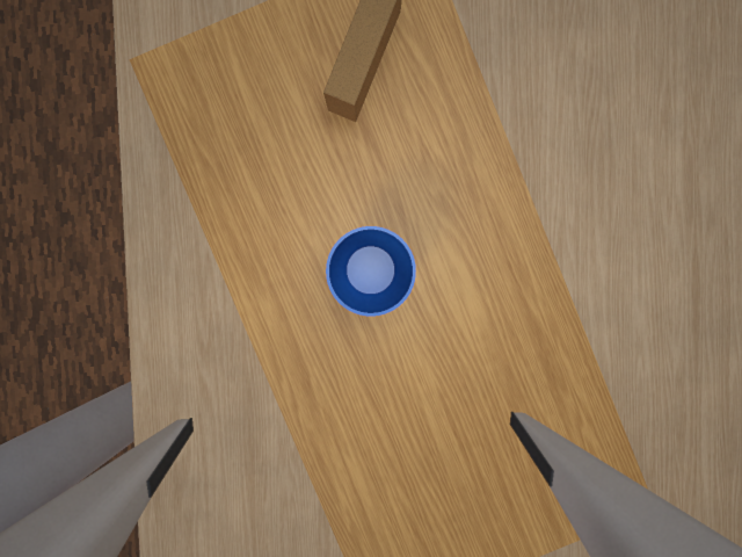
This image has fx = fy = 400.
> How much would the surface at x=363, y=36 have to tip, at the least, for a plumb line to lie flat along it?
roughly 90°
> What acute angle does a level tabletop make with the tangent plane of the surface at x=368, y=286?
roughly 1°
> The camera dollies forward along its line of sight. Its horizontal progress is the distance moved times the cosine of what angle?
roughly 88°
